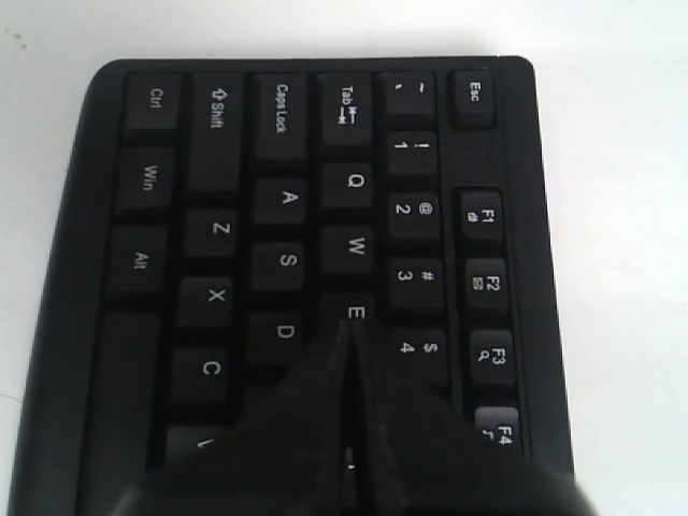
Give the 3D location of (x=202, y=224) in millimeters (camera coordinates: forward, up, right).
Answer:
(145, 4, -38)

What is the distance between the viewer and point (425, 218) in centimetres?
14.5

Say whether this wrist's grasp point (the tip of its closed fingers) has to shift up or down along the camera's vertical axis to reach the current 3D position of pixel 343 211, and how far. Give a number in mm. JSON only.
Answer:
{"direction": "up", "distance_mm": 41}

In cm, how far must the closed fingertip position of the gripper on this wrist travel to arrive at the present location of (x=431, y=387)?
2.5

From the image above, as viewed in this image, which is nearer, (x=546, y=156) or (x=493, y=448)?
(x=493, y=448)

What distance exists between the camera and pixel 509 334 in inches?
5.39

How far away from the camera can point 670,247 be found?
6.32 inches

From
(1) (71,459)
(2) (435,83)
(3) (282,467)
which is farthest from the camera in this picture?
(2) (435,83)

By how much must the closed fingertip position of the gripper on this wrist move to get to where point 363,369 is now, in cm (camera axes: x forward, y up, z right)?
(-2.9, 1.1, 0.2)

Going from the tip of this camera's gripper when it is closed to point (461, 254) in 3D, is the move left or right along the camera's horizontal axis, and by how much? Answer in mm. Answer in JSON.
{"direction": "right", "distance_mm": 31}

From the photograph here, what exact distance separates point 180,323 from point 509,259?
0.291 ft

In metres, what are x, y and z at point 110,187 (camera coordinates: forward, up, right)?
(0.151, 0.014, -0.066)

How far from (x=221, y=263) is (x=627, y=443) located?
0.400ft

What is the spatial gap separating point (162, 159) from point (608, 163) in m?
0.135

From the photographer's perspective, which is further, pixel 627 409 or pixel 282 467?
pixel 627 409

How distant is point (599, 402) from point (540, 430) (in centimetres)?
2.9

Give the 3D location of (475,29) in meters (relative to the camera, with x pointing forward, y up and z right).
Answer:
(0.178, 0.069, 0.044)

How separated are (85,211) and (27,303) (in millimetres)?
35

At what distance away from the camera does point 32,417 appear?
5.45 inches

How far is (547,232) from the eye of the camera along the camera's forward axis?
146mm

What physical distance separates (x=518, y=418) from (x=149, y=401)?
9.2 cm

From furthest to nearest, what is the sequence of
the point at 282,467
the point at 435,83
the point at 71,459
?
the point at 435,83, the point at 71,459, the point at 282,467

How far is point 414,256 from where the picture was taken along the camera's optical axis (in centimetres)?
14.3

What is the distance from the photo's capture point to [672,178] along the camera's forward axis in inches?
6.52

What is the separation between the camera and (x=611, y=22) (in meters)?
0.178

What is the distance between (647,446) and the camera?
148mm
